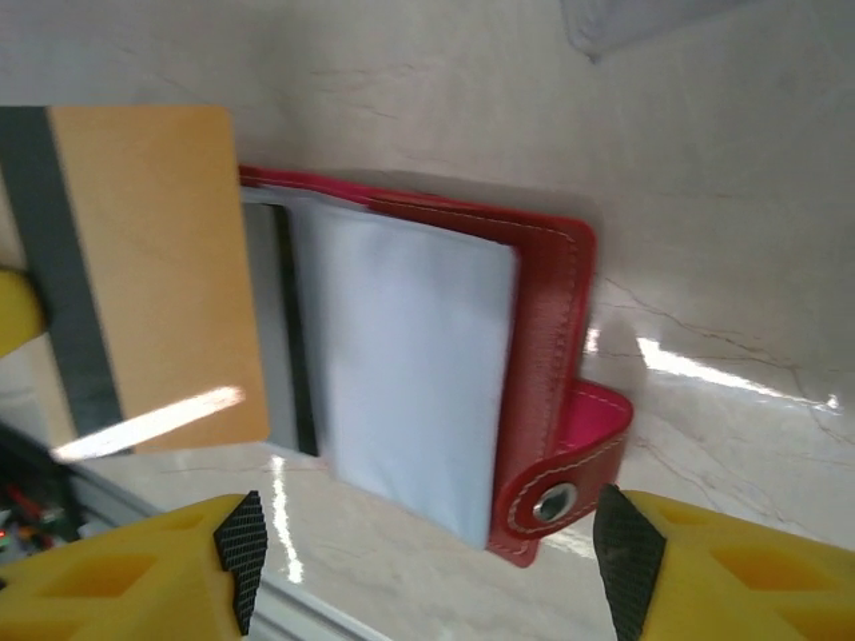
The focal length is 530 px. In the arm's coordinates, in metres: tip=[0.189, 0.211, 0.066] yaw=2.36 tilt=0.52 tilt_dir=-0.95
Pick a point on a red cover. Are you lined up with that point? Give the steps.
Red cover: pixel (563, 423)
Spot straight below the gripper: (528, 391)
Gap right in the picture ≈ 0.008 m
Gap up in the picture ≈ -0.009 m
Picture right, in the arm's axes = (cos(yaw), sin(yaw)) = (cos(2.36), sin(2.36)) = (-0.710, 0.704)
Picture up, in the arm's axes = (-sin(yaw), cos(yaw)) = (-0.704, -0.710)
Move = gap right × picture right + gap up × picture up = 0.008 × (-0.710, 0.704) + (-0.009) × (-0.704, -0.710) = (0.001, 0.012) m
Goal = tip + move = (0.189, 0.211) + (0.001, 0.012) = (0.190, 0.223) m
Distance to move = √(0.001² + 0.012²) = 0.012 m
Lined up (within 0.02 m)? 0.012 < 0.02, so yes
